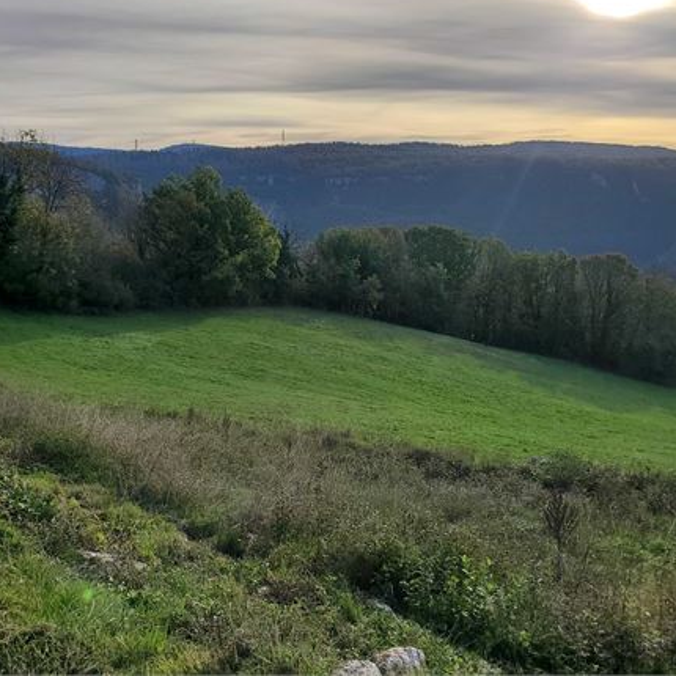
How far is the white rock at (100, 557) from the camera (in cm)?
763.7
